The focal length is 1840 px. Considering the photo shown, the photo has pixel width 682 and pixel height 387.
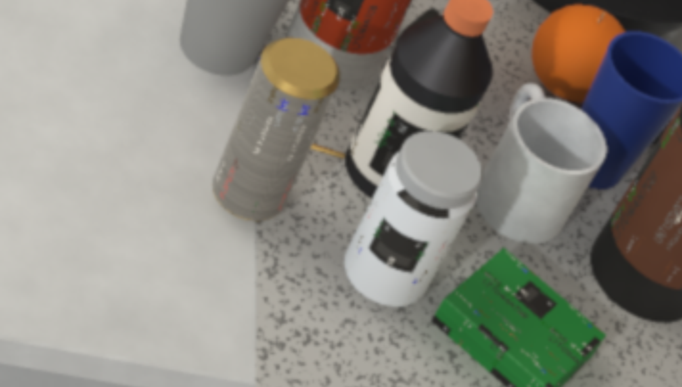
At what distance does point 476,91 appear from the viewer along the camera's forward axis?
123.2cm

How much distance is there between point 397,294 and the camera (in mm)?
1234

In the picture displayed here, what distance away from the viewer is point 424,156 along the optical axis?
1.178m

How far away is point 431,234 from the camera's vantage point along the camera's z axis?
1.187 metres

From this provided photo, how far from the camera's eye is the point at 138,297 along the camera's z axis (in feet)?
3.918

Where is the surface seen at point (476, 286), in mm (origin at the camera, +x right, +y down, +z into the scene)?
(92, 63, 1249)

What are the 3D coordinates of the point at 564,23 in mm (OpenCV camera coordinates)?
(171, -129, 1398)

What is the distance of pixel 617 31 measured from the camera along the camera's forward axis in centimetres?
140.4

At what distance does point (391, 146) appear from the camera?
1269 millimetres

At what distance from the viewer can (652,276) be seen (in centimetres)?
128.3

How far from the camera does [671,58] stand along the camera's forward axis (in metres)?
1.345
